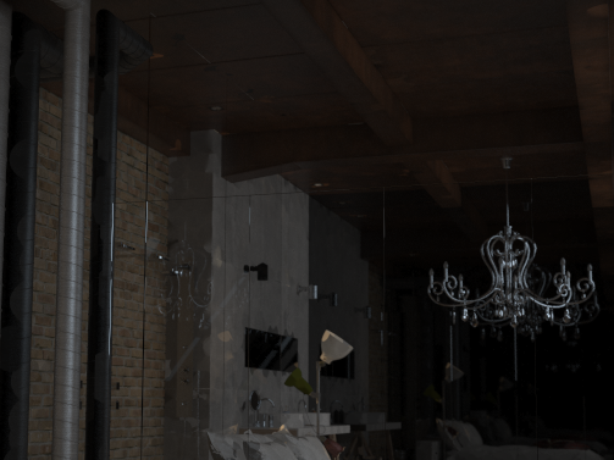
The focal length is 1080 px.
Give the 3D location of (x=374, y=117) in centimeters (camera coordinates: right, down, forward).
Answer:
(31, -53, 524)

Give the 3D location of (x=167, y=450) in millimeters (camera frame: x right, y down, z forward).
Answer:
(-682, 1088, 5255)

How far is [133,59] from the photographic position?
5639 millimetres

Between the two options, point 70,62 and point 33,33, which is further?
point 33,33

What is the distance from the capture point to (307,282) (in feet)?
17.1

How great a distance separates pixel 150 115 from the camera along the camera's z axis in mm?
5563

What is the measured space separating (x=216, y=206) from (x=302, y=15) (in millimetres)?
1033

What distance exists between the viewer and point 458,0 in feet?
17.1

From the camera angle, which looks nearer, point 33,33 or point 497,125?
point 497,125

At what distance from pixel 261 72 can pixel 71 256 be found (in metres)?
1.32

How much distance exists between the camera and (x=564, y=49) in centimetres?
506

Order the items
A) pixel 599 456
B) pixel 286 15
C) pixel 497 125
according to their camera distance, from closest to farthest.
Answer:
pixel 599 456 < pixel 497 125 < pixel 286 15

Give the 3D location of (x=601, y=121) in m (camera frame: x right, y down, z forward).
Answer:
(1.28, -0.47, 4.96)

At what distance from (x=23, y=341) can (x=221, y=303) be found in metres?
1.12

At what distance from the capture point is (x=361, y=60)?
5.30 metres

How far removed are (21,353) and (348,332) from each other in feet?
5.76

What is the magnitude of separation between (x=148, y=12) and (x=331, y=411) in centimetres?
227

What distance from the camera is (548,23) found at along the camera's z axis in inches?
201

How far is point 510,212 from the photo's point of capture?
5.00 m

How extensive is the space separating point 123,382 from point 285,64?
1782mm

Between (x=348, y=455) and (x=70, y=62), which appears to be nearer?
(x=348, y=455)

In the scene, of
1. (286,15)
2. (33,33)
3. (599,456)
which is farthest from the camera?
(33,33)

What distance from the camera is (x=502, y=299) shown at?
16.3 ft
